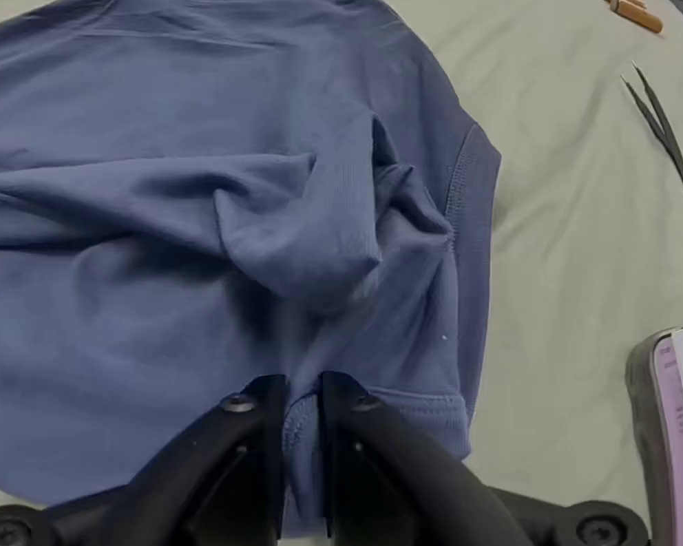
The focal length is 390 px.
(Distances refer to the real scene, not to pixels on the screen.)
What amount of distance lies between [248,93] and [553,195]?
0.627ft

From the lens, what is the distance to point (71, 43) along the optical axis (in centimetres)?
24.3

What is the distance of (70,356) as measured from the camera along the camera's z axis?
155 millimetres

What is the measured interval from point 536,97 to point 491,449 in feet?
0.635

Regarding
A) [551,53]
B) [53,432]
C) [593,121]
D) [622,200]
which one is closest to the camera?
[53,432]

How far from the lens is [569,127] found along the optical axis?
0.191 meters

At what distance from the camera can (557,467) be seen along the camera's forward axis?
0.115m

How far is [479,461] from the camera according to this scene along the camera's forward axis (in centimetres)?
11.6

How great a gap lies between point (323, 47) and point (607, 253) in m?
0.224

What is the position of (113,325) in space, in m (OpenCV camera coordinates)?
(-0.107, 0.028, 0.166)

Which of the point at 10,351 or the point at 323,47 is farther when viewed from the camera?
the point at 323,47

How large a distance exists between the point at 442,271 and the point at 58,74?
320mm

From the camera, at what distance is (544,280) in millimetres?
146

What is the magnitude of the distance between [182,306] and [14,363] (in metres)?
0.097

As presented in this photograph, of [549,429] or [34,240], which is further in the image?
[34,240]

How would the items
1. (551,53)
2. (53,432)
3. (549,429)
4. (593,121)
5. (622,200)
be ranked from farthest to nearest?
(551,53)
(593,121)
(622,200)
(53,432)
(549,429)

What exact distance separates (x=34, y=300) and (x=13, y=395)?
0.052 m

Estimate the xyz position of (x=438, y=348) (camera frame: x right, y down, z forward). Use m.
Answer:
(0.043, 0.034, 0.170)

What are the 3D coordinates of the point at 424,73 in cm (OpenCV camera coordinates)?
(5.7, -12.9, 23.0)

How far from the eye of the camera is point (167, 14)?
0.258m

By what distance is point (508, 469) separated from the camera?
11.5 centimetres

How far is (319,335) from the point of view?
0.550ft

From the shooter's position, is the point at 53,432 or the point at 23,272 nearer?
the point at 53,432
